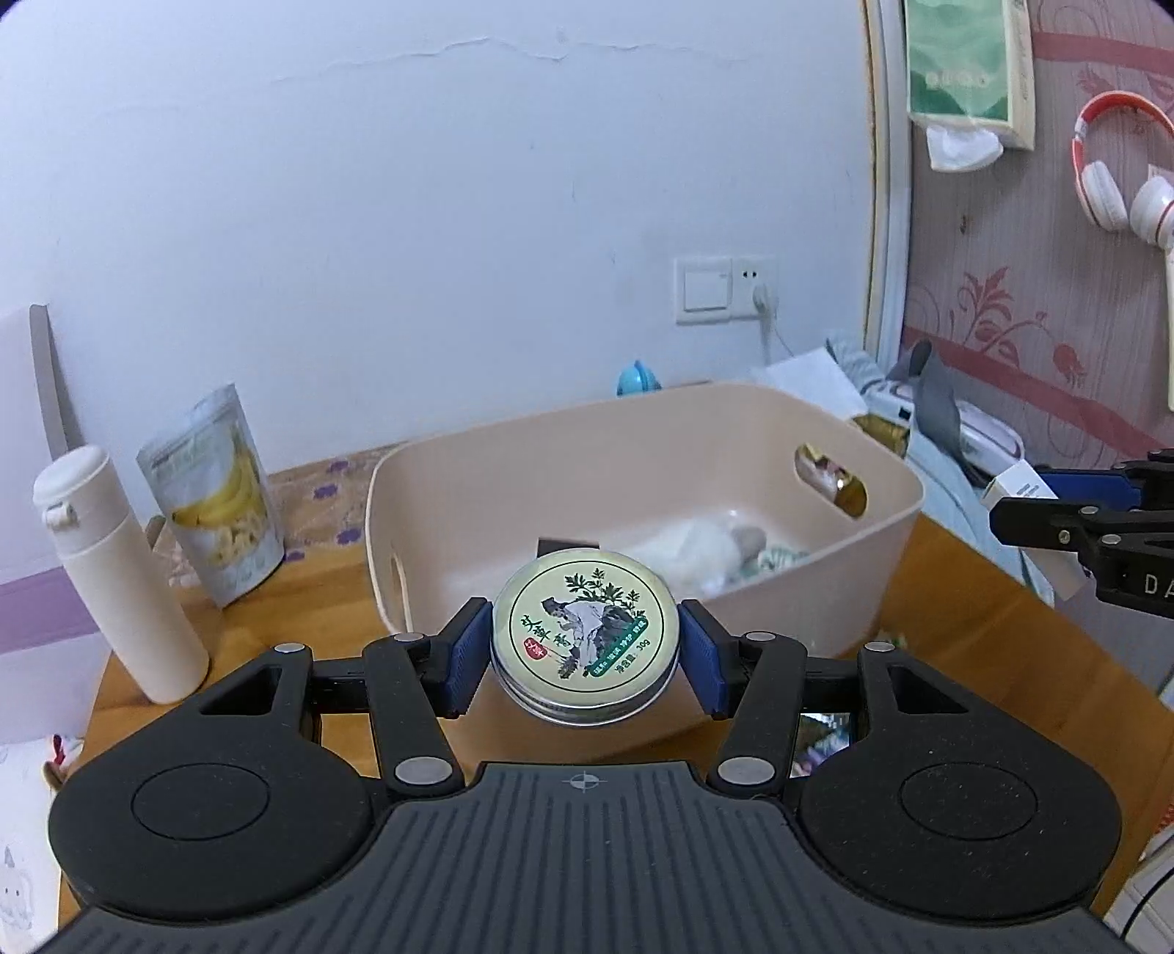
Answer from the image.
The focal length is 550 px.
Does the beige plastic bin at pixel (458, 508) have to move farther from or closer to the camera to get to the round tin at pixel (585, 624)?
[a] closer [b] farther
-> a
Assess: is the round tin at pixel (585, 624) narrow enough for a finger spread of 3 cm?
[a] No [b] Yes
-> a
